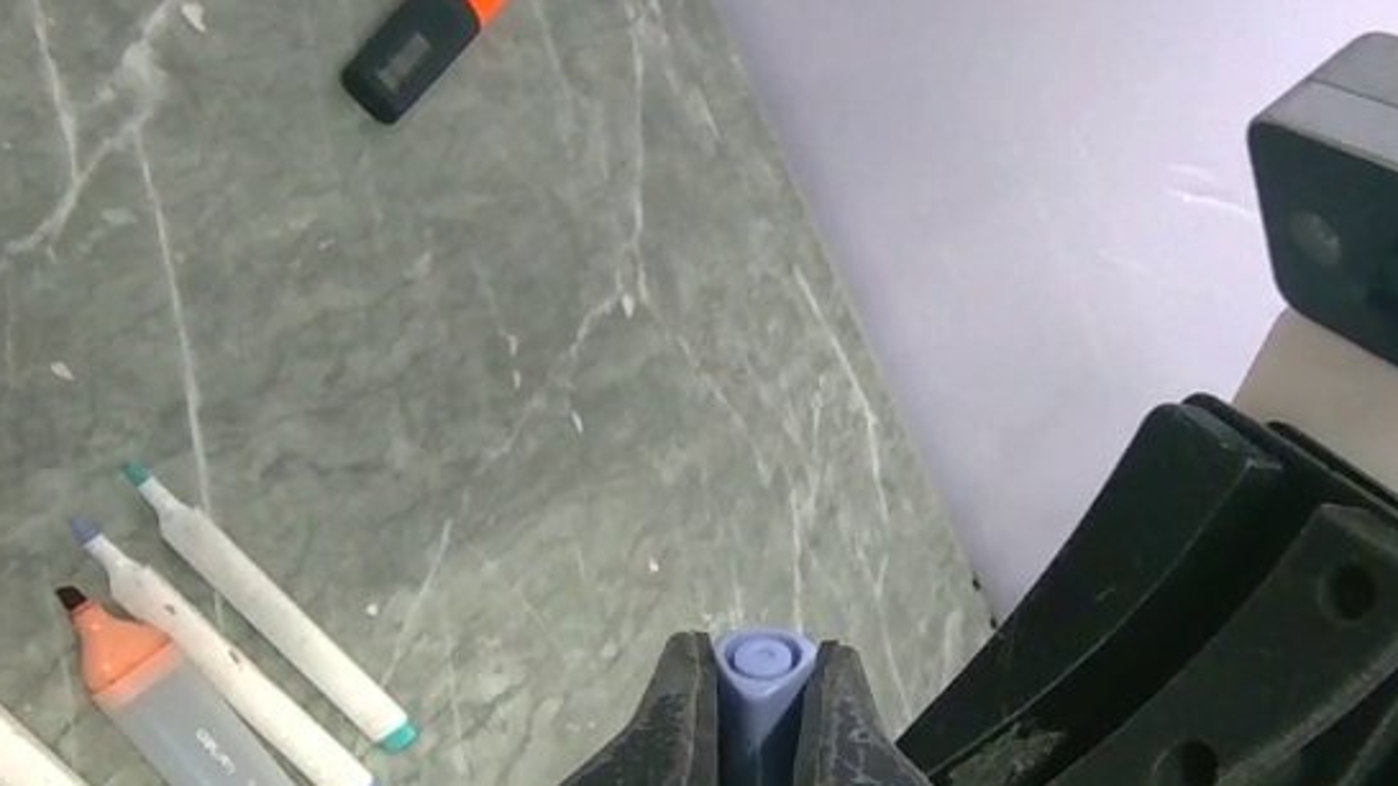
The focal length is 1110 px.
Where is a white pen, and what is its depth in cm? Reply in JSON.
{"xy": [193, 531], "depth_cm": 30.7}
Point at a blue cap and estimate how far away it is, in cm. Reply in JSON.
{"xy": [764, 656], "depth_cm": 13.2}
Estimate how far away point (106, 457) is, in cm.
30.0
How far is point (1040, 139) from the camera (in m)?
0.64
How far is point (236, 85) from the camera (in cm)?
36.6
